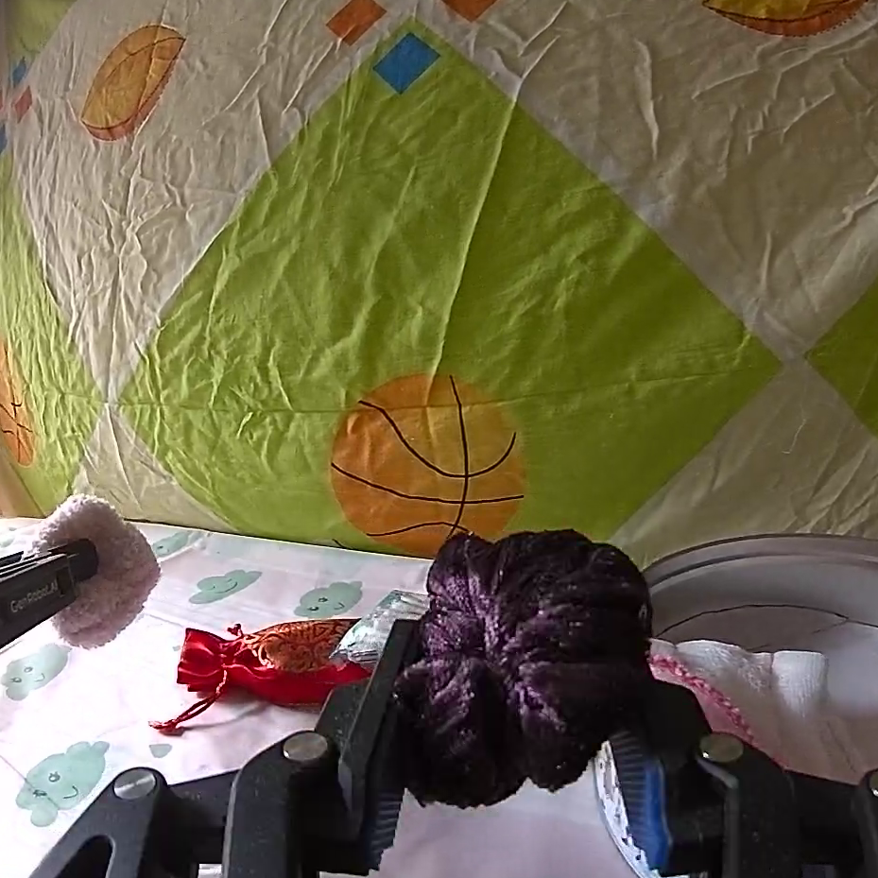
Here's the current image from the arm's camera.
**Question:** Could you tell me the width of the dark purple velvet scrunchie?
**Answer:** Approx. 0.043 metres.

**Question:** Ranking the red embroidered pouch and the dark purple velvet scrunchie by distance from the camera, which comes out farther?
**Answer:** The red embroidered pouch.

